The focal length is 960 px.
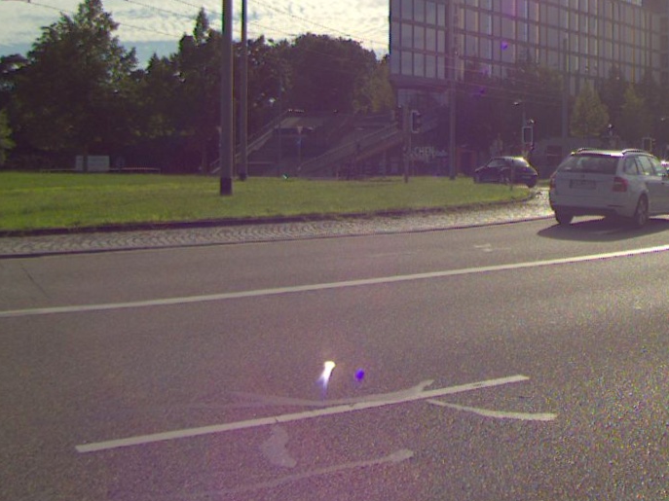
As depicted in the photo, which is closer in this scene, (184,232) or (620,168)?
(184,232)

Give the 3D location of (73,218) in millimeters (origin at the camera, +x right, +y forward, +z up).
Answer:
(-3945, 15363, 509)

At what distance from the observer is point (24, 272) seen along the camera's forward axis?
1090 centimetres

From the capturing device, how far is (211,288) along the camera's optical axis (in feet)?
30.9

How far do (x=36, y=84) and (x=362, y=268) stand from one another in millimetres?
64724

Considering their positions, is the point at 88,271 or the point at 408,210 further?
the point at 408,210

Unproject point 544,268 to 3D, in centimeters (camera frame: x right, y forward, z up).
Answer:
(245, 1103, -22)

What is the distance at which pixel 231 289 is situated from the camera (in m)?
9.62

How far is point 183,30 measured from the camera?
73.2 m

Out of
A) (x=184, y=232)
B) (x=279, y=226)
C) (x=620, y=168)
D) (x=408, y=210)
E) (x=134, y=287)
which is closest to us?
(x=134, y=287)

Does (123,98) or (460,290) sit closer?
(460,290)

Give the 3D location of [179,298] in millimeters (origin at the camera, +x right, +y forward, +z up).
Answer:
(-1383, 9115, -399)

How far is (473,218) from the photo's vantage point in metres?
18.0

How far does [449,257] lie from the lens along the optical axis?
39.3ft

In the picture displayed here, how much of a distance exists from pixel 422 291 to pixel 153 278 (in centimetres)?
282

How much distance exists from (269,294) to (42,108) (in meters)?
66.1

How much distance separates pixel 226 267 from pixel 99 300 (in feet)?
7.28

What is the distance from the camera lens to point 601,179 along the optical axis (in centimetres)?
1712

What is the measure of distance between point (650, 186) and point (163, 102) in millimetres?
56490

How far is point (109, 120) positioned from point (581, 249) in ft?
203

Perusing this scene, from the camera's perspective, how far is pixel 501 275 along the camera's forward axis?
1041cm

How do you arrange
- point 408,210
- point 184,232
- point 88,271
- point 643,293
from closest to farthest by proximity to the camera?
point 643,293, point 88,271, point 184,232, point 408,210

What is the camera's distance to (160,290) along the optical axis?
9.77 metres
